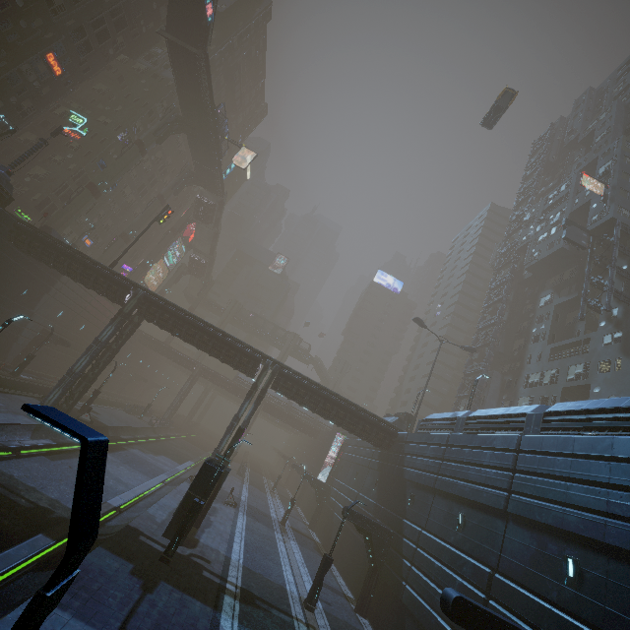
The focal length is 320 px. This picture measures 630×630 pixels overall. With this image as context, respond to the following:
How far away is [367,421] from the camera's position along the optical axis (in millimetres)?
28062

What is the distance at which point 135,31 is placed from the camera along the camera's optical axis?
41594mm

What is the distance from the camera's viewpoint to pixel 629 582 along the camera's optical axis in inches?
362

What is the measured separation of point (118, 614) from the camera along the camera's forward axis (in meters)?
9.38

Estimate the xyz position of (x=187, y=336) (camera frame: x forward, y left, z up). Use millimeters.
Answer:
(28078, 11363, -1886)

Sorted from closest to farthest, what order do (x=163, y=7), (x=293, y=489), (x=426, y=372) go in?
(x=163, y=7) < (x=293, y=489) < (x=426, y=372)

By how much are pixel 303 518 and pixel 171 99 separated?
65.6 m

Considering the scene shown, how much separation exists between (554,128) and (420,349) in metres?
53.3

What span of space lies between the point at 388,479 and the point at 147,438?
102 feet

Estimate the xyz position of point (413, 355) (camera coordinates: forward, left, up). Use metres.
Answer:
(77.00, -24.18, -9.99)

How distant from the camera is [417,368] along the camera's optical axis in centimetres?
7225

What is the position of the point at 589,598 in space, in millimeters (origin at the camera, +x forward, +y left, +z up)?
(9883, -8601, -8879)

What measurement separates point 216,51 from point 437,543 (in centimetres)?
7332

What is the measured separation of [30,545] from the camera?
10758mm

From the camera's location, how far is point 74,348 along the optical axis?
44.6 metres

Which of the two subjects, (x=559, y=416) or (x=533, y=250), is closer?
(x=559, y=416)

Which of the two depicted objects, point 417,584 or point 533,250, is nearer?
point 417,584

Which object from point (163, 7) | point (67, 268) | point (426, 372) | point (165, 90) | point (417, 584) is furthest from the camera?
point (426, 372)

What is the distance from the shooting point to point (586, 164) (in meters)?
46.8

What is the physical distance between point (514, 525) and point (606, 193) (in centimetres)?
4158

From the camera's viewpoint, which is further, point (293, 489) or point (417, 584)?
point (293, 489)

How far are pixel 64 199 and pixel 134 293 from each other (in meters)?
26.5

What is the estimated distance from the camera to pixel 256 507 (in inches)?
1267
